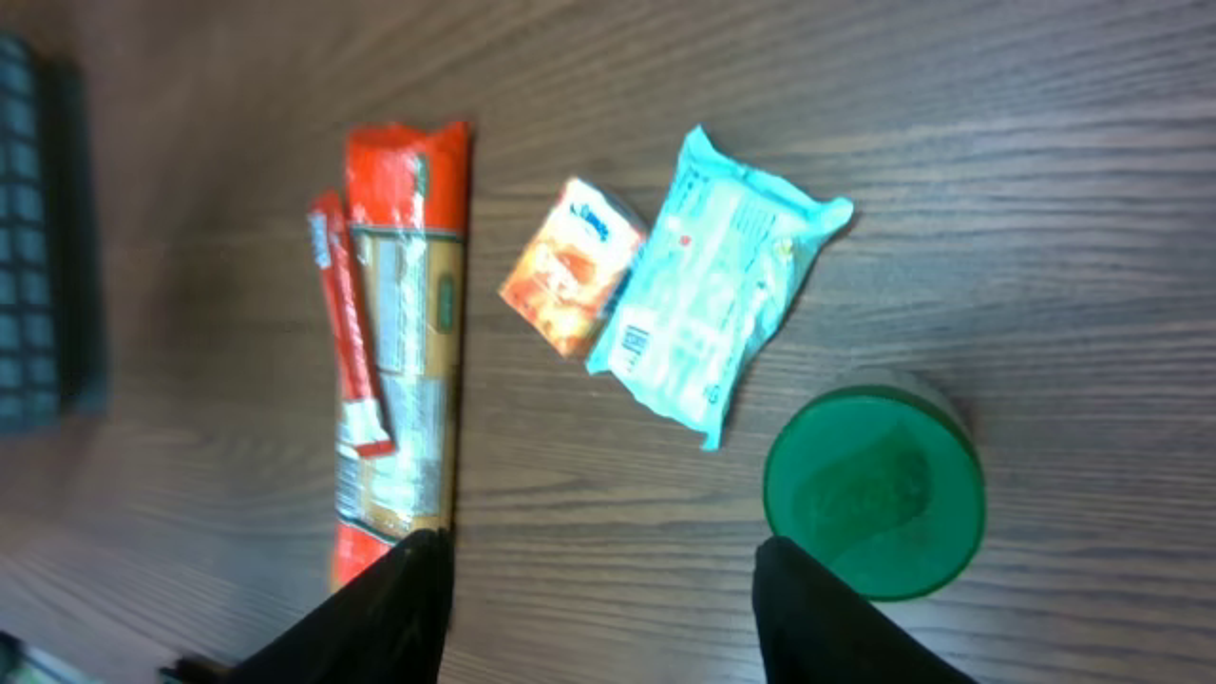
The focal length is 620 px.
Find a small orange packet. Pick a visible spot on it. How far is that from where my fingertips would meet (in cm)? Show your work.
Where the fingertips would meet: at (601, 565), depth ≈ 9.5 cm
Small orange packet: at (572, 266), depth ≈ 30.2 cm
Ahead = object depth - fingertip depth = 30.2 - 9.5 = 20.7 cm
Right of the fingertips ≈ -1.4 cm
Down from the fingertips ≈ -7.0 cm
Distance = √(ahead² + right² + down²) = √(20.7² + (-1.4)² + (-7.0)²) = 21.9 cm
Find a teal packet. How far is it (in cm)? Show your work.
Position in the image: (741, 234)
Edge pixels: (639, 400), (770, 174)
Size in the image = √((770 - 639)² + (400 - 174)²) = 261 px
Actual size ≈ 12.0 cm
Distance = focal length · actual size / size in the image = 620 · 12.0 / 261 = 28.5 cm
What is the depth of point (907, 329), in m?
0.26
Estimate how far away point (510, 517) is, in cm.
36.1
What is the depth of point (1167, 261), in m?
0.22
